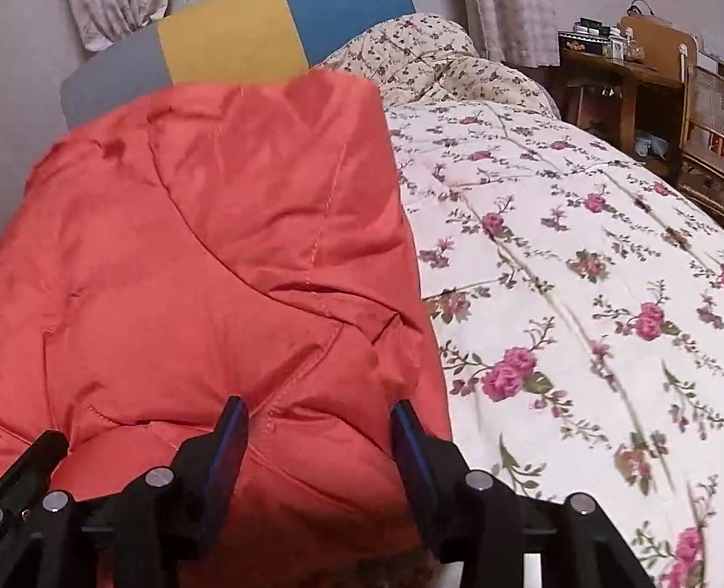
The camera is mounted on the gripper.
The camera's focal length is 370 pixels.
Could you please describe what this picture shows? A black gripper is in front of a folded red padded item, possibly a garment, on a bed with floral bedding, with a multicoloured headboard and some wooden furniture in the background.
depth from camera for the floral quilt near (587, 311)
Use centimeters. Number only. 16.7
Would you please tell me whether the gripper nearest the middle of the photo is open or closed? It looks open, as its two fingers are apart.
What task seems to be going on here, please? The robot seems to be folding or handling a red padded fabric item on a bed.
